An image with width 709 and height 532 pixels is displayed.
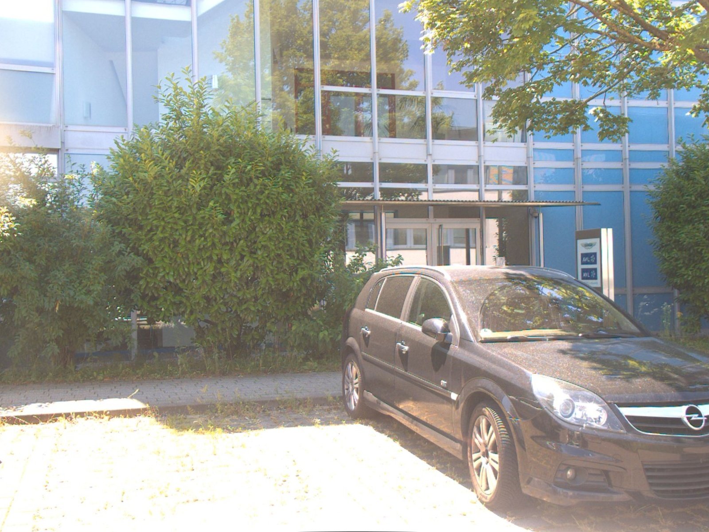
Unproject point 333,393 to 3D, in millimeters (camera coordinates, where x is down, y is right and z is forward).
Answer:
(1347, -240, 7969)

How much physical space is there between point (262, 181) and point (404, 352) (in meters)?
4.38

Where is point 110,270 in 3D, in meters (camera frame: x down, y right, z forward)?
(0.06, -3.16, 9.26)

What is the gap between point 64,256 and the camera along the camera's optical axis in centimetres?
911

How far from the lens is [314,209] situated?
1043 centimetres

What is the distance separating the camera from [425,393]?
5.49 m

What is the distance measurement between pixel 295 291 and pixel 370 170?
20.5ft

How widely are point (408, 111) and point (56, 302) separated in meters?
13.2

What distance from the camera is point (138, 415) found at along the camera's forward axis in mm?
7214

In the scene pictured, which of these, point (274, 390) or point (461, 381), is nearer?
point (461, 381)

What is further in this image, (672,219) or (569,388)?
(672,219)

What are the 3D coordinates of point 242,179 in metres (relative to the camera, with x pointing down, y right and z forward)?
(-1.11, -1.52, 9.67)

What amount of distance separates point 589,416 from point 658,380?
0.50 m

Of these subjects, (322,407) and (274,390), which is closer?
(322,407)

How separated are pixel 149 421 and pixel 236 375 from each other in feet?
7.99

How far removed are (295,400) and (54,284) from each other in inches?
135

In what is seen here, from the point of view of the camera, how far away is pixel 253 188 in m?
9.55

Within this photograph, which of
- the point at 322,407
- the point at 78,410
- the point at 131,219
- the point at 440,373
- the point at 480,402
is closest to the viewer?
the point at 480,402

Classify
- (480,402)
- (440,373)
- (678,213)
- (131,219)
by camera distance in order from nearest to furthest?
(480,402), (440,373), (131,219), (678,213)

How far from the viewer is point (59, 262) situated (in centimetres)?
903

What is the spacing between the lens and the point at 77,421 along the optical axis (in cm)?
695

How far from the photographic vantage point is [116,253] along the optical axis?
893cm

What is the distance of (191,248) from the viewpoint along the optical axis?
9.30 metres
